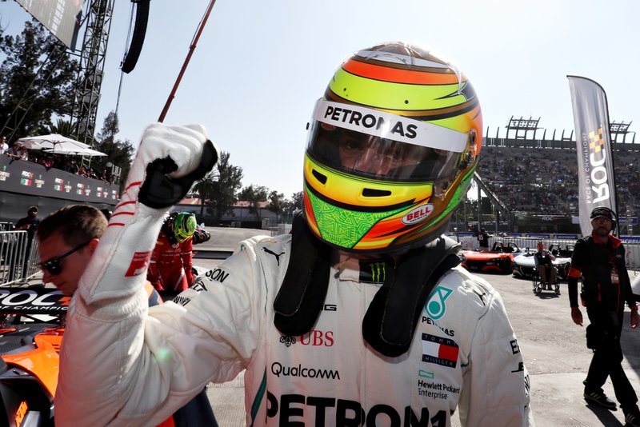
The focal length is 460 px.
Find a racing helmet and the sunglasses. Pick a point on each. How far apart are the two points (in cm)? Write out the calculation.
Racing helmet: pixel (390, 149), depth ~ 68.7 cm
Sunglasses: pixel (57, 260), depth ~ 94.8 cm
Difference across the image ~ 66.9 cm
Depth difference = 94.8 - 68.7 = 26.1 cm
Distance = sqrt(difference across the image**2 + depth difference**2) = sqrt(66.9**2 + 26.1**2) = 71.8 cm
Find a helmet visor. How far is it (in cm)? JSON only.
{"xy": [382, 147], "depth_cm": 68.6}
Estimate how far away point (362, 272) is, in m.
0.682
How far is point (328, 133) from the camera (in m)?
0.720
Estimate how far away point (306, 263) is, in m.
0.668
